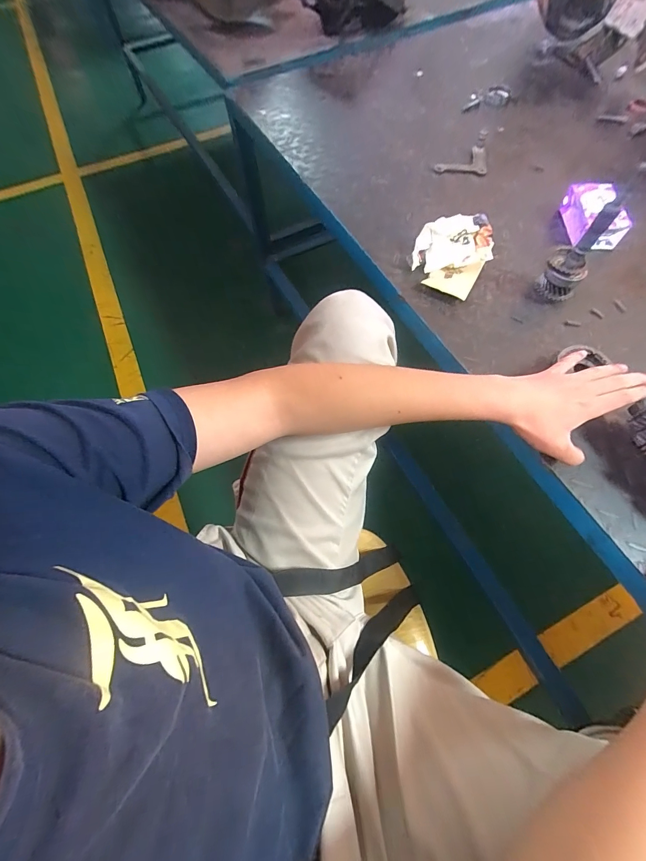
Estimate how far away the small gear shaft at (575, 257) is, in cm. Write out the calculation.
Edges: (622, 199), (542, 299)
Physical size ≈ 17.4 cm
Apparent size = √((622 - 542)² + (299 - 199)²) = 128 px
Focal length ≈ 340 px
Depth = focal length × physical size / apparent size = 340 × 17.4 / 128 = 46.2 cm
